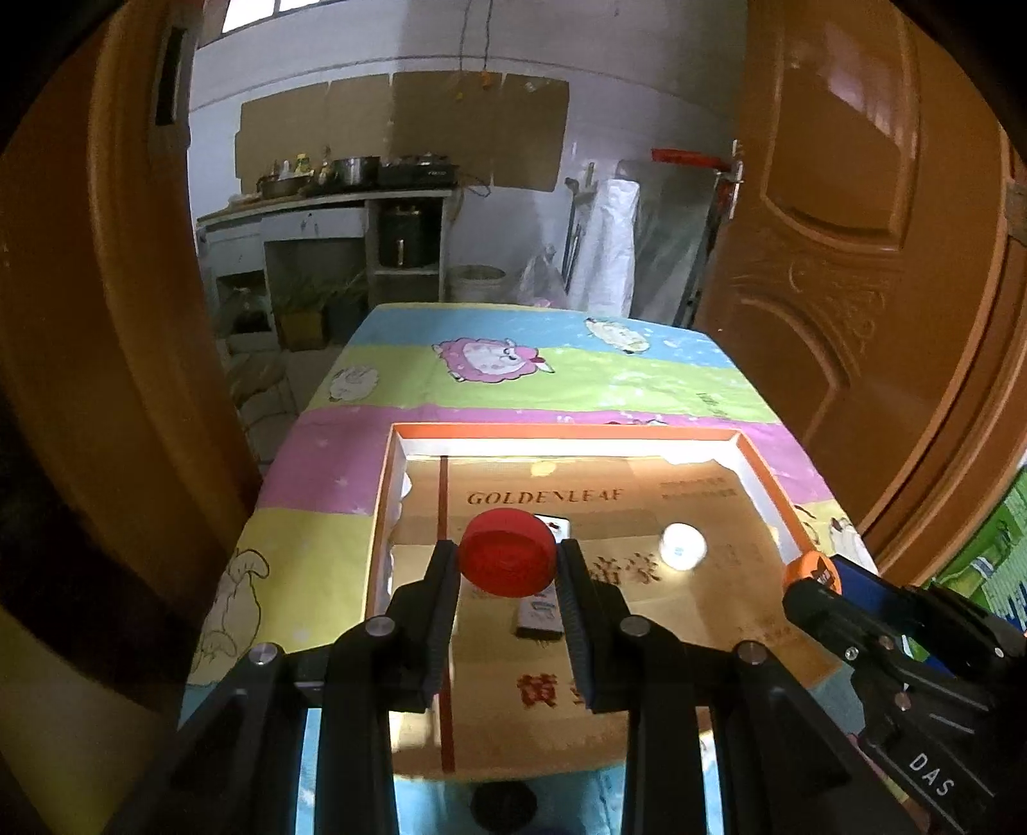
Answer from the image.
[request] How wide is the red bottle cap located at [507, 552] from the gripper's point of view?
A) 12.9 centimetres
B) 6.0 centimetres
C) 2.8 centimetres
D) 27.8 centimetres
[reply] C
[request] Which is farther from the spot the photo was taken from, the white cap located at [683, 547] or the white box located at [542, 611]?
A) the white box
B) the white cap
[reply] B
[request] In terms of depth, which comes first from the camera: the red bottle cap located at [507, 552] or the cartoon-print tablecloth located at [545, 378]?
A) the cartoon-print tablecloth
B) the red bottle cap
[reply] B
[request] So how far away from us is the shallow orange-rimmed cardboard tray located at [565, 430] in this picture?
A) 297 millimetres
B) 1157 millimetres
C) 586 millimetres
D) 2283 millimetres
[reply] A
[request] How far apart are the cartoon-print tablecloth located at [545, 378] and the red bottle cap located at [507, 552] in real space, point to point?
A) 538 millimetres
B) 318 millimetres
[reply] B
